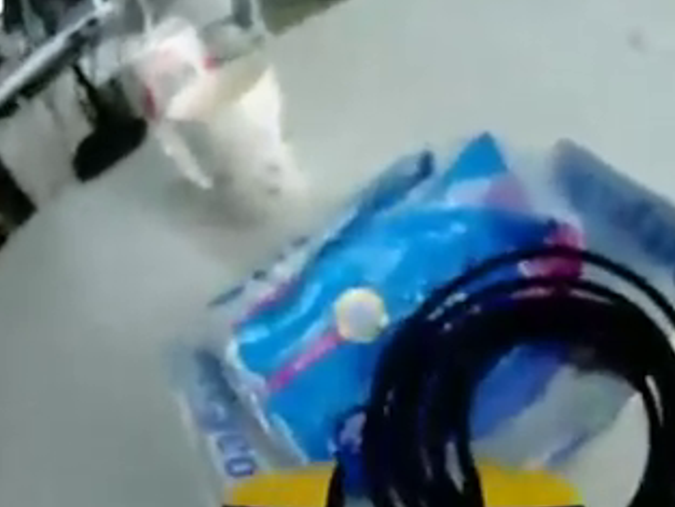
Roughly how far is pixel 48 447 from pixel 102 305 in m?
0.100

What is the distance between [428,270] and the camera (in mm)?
160

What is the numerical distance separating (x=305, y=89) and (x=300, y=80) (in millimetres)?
26

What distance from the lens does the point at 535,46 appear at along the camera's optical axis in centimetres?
32.8

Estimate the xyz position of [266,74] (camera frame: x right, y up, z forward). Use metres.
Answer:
(-0.037, 0.089, 0.216)

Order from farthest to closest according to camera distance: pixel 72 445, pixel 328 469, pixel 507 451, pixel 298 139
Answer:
pixel 298 139 → pixel 72 445 → pixel 507 451 → pixel 328 469

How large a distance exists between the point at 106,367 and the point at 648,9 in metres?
0.550

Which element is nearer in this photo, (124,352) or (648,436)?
(648,436)

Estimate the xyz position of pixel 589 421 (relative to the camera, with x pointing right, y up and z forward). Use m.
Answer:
(0.078, -0.053, 0.121)

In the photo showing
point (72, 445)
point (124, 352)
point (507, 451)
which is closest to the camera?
point (507, 451)

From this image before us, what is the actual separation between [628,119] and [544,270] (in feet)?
0.512

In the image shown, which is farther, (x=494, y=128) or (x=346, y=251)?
(x=494, y=128)

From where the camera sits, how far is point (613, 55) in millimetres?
287

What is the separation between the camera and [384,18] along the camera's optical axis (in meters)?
0.488

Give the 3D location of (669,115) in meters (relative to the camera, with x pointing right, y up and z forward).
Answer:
(0.201, 0.087, 0.218)

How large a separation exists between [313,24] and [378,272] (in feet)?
1.672

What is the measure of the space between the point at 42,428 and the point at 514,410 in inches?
9.72

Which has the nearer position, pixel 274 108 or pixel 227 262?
pixel 274 108

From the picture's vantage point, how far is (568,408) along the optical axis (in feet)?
0.416

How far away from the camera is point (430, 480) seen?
11.6 centimetres

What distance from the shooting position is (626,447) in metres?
0.115

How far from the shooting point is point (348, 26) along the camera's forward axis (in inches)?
19.82

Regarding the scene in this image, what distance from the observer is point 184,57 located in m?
0.260
